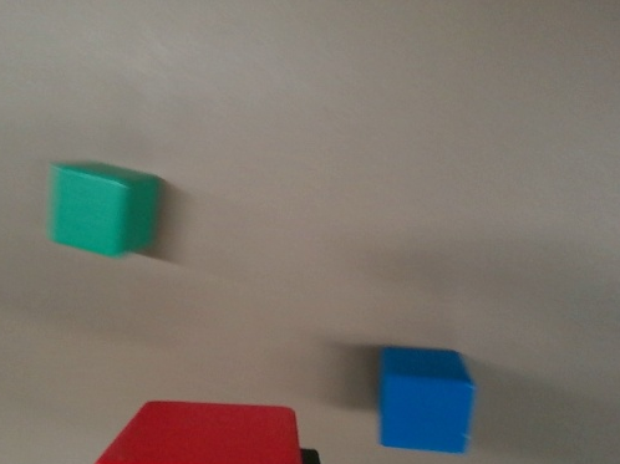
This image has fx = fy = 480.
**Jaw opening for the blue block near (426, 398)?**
5.5cm

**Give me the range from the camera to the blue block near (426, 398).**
28.8cm

